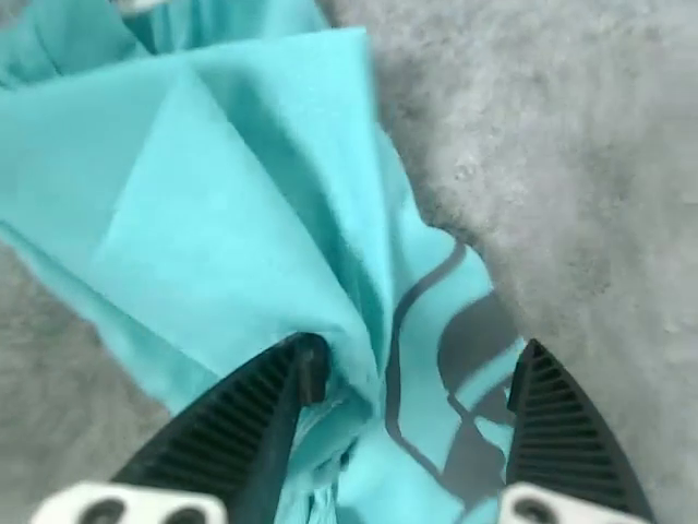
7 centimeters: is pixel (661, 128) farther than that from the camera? Yes.
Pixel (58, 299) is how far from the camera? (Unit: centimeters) About 15 centimeters.
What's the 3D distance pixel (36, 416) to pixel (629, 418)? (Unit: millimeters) About 198 millimeters.
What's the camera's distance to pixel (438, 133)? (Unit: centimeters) About 14 centimeters.
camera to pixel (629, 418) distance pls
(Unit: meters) About 0.17 meters.
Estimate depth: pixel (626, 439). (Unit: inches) About 7 inches.
